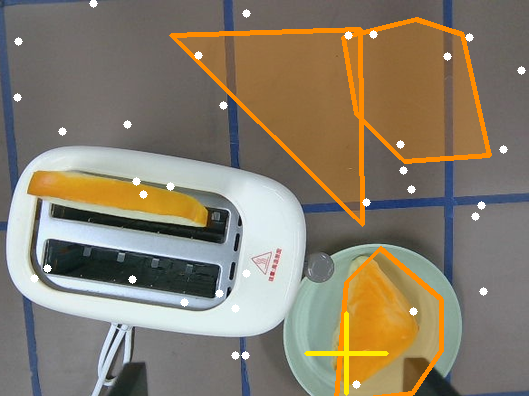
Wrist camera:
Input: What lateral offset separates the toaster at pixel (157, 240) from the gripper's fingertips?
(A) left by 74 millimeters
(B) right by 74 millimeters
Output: (A)
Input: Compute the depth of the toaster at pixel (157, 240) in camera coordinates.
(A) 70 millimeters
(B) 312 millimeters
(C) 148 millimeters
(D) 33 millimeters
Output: (B)
